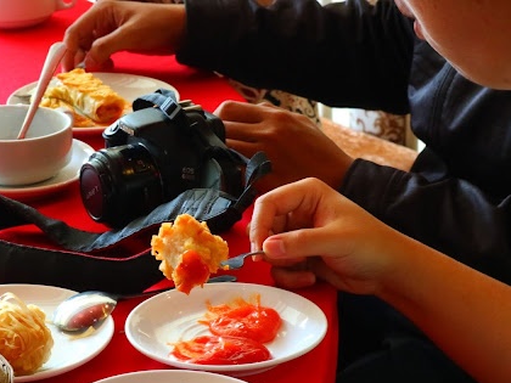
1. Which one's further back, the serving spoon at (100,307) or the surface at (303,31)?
surface at (303,31)
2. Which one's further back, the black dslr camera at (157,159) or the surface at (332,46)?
surface at (332,46)
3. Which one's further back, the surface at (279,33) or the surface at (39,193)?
surface at (279,33)
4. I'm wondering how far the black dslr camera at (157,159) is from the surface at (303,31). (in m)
0.51
